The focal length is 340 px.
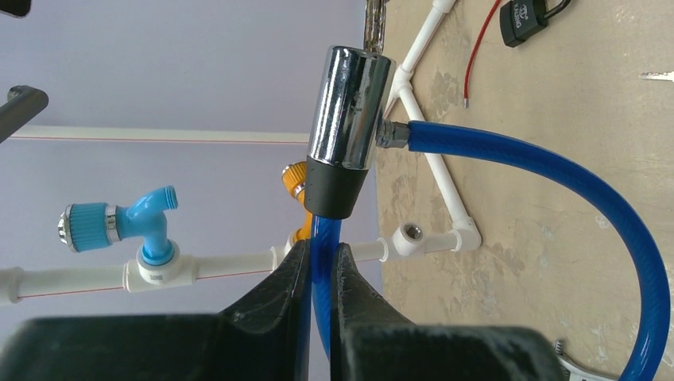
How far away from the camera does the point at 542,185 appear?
0.433m

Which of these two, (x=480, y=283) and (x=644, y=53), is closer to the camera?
(x=644, y=53)

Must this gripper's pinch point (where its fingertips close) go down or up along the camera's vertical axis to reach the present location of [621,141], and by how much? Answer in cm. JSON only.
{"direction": "up", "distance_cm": 7.8}

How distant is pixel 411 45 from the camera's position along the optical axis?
702 millimetres

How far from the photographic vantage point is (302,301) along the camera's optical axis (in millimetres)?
83

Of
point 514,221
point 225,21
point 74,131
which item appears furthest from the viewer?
point 225,21

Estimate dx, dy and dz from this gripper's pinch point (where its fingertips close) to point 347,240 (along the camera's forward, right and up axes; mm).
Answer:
(706, 21, -92)

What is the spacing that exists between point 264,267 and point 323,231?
0.942 feet

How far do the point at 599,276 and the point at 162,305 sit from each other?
0.733 metres

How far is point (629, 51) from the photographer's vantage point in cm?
34.3

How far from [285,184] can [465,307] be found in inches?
15.25

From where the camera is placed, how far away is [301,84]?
83.9cm

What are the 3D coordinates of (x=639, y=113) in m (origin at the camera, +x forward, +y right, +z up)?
(0.335, 0.294, 0.079)

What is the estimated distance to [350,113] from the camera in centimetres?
10.4

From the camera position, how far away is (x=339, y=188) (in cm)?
11.6

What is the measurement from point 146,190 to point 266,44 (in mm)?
433

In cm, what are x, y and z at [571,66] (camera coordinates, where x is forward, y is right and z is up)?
(39.6, 26.8, 14.9)

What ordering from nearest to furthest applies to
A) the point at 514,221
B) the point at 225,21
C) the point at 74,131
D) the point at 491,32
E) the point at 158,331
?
the point at 158,331
the point at 514,221
the point at 491,32
the point at 74,131
the point at 225,21

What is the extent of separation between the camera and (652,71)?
324mm

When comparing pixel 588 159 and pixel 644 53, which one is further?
pixel 588 159

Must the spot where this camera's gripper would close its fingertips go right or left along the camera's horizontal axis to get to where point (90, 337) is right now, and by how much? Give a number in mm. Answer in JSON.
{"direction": "left", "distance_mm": 16}

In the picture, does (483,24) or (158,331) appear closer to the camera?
(158,331)

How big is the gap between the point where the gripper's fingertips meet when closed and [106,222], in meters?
0.211

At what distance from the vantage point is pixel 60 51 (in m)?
0.649

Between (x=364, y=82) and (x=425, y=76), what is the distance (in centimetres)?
61.2

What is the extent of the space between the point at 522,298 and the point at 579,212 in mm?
144

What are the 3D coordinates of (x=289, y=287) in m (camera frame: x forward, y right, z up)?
(0.092, -0.014, -0.025)
